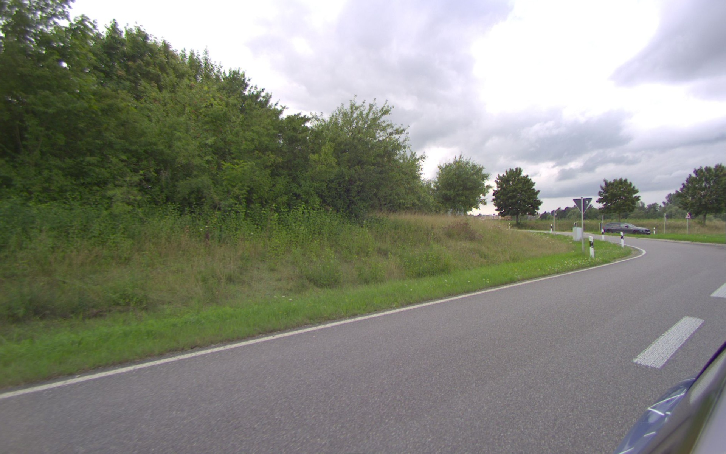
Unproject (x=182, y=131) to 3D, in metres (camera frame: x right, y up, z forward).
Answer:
(-6.47, 3.23, 13.79)

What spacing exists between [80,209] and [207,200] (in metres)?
3.23

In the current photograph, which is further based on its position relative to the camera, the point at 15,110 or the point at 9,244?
the point at 15,110

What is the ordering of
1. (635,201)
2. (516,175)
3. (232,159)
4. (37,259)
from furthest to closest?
(516,175)
(635,201)
(232,159)
(37,259)

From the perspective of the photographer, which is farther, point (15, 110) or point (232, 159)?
point (232, 159)

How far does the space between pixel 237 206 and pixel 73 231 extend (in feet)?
16.0

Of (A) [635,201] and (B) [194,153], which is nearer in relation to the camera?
(B) [194,153]

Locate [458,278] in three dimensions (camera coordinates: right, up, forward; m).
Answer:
(2.74, -1.46, 10.27)

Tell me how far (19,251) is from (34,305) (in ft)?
6.29

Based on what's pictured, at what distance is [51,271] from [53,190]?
3552mm

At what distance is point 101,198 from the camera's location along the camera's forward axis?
1032 cm

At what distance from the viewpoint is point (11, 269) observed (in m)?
6.58

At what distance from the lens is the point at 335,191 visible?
16.1 m

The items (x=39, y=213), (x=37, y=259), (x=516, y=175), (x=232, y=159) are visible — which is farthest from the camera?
(x=516, y=175)

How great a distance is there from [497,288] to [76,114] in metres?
11.7

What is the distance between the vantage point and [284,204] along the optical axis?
14.6 meters

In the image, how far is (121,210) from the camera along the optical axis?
9173mm

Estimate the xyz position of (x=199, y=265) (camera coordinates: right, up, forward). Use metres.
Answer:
(-3.78, -0.99, 8.94)

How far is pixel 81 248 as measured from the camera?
8152 millimetres

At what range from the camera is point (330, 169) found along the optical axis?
45.9 ft

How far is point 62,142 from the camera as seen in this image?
977cm

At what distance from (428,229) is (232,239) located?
31.2 ft

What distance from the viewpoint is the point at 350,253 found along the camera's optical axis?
517 inches
